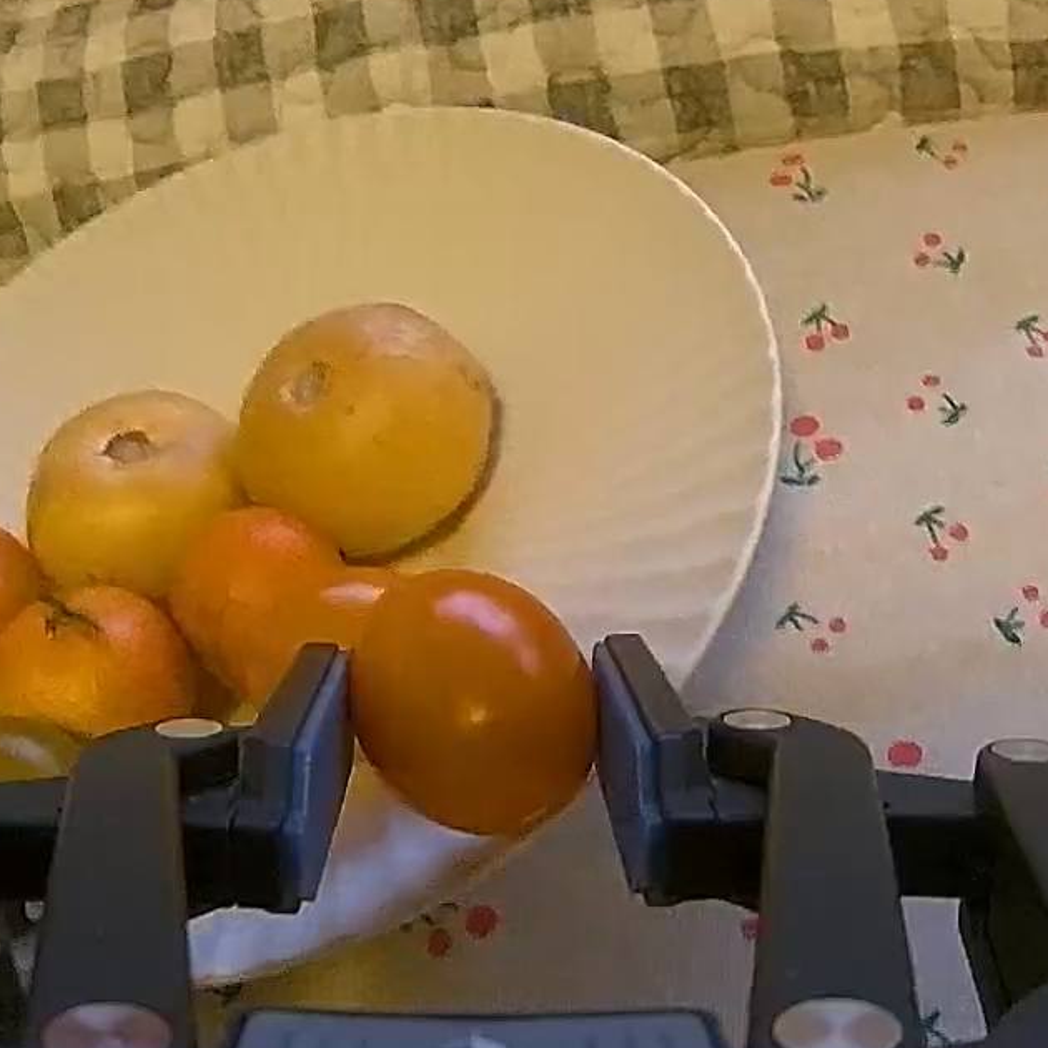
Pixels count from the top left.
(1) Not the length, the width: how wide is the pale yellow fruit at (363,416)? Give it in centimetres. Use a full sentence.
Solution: Edge to edge, the pale yellow fruit at (363,416) spans 4.9 centimetres.
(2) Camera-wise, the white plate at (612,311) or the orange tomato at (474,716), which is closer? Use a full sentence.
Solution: Between the white plate at (612,311) and the orange tomato at (474,716), the lens is nearest to the orange tomato.
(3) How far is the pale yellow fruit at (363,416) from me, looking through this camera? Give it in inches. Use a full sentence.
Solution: Measured from the camera, the pale yellow fruit at (363,416) is 9.0 inches away.
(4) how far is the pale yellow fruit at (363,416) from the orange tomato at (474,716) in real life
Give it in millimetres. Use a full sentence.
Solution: In the real scene, the orange tomato at (474,716) and the pale yellow fruit at (363,416) are separated by 103 millimetres, point to point.
